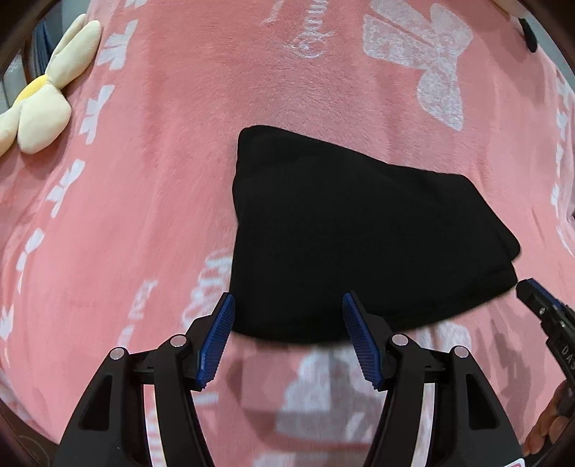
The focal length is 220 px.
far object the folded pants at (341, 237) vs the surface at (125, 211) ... surface at (125, 211)
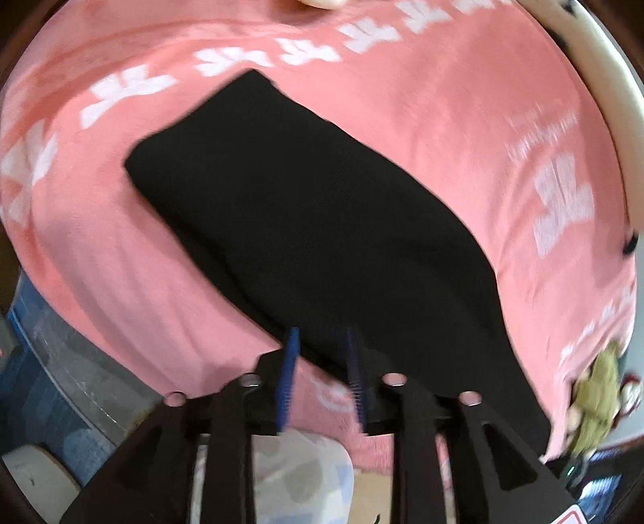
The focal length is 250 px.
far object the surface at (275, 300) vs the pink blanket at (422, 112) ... pink blanket at (422, 112)
